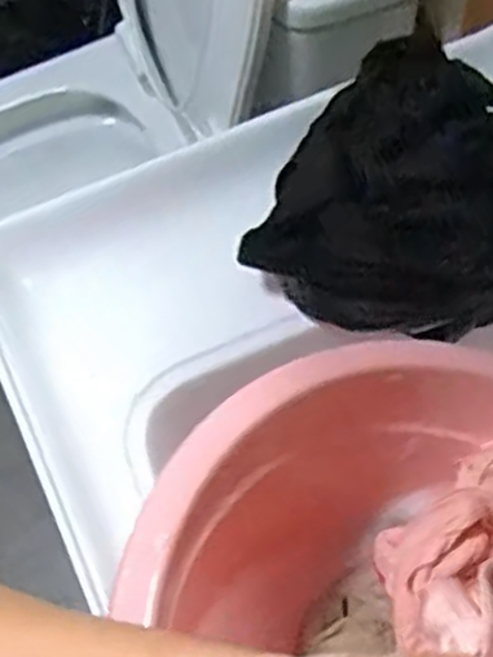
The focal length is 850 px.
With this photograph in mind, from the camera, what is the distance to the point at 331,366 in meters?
0.497

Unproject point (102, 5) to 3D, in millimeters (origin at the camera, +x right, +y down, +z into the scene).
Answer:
(-208, -470, 1440)

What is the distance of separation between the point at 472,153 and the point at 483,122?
28 mm

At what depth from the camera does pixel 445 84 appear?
1.972 ft

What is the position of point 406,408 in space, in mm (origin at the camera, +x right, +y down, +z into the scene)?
(103, 51, 537)

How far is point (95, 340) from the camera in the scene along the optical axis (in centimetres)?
63.8

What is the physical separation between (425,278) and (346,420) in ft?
0.424

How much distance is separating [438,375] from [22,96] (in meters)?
0.918

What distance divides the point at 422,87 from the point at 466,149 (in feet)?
0.162

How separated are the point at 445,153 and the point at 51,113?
828 mm

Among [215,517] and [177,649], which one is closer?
[177,649]

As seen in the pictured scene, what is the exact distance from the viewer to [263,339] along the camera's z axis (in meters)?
0.648

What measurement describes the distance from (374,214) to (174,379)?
188 millimetres

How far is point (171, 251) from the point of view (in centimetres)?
65.2

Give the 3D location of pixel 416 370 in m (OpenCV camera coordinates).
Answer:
(0.104, 0.026, 0.517)

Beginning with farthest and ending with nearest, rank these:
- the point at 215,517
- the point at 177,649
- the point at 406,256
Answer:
the point at 406,256
the point at 215,517
the point at 177,649

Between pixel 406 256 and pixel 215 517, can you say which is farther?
pixel 406 256

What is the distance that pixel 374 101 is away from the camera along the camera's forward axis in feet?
1.948

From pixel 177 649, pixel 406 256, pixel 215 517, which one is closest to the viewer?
pixel 177 649

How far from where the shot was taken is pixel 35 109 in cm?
128.5

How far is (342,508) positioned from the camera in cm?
58.6

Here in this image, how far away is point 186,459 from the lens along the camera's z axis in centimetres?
44.0
